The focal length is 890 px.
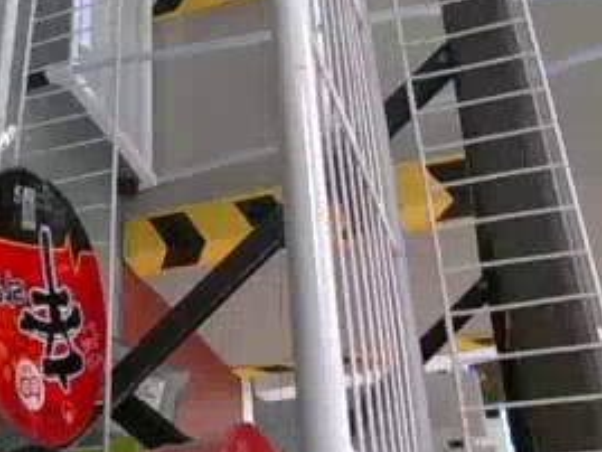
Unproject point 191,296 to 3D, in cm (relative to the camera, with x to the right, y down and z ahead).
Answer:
(-8.8, 5.6, 69.9)

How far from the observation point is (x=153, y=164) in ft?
6.173

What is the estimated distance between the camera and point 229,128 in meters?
1.879

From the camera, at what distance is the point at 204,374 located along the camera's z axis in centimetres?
238.1

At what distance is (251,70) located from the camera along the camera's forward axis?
194.7cm

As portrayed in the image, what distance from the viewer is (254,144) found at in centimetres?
183.1

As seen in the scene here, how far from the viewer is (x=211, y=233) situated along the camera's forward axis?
5.982 feet

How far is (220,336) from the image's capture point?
2.283 meters

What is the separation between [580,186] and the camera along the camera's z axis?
1687mm

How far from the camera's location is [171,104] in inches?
77.42

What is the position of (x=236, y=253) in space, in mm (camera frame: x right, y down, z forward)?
(-53, 23, 708)
